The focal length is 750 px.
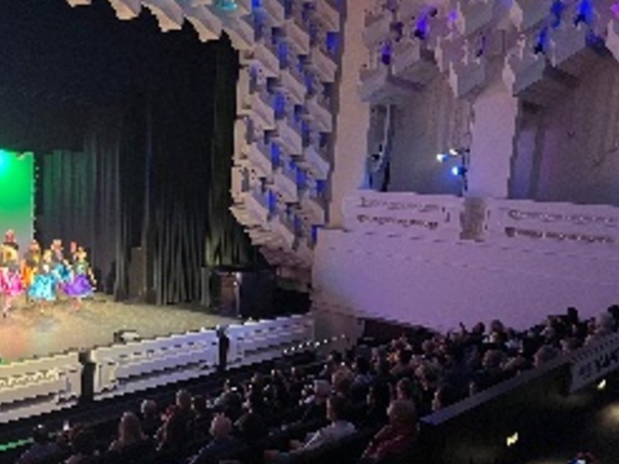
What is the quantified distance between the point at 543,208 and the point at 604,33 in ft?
8.85

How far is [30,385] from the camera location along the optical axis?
30.2 ft

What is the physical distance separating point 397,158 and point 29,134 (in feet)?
22.6

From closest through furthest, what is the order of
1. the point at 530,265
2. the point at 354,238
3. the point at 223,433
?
the point at 223,433 < the point at 530,265 < the point at 354,238

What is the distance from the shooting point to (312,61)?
14.5m

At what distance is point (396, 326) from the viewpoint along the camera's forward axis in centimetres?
1429

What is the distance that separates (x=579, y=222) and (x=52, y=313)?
8.71 metres

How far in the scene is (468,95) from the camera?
1314 centimetres

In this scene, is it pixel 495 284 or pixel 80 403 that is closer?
pixel 80 403

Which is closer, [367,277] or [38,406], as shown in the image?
[38,406]

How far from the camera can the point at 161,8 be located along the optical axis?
1233 cm

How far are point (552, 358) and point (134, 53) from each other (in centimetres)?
952

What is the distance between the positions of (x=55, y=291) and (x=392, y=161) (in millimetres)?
6812

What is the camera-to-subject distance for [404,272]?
1347 centimetres

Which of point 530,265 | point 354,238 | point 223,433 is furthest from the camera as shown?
point 354,238

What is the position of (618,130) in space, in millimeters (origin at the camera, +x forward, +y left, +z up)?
(12615, -4958, 1626)

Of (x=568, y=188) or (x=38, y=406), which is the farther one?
(x=568, y=188)

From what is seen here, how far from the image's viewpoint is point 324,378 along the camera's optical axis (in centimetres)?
773

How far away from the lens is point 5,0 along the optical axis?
10828 millimetres

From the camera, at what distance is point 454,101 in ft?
46.3

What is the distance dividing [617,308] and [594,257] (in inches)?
92.1

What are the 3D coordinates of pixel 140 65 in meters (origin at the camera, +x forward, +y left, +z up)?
(13.33, 3.01, 2.97)

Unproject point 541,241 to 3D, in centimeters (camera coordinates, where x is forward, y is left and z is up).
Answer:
(1184, -354, -15)
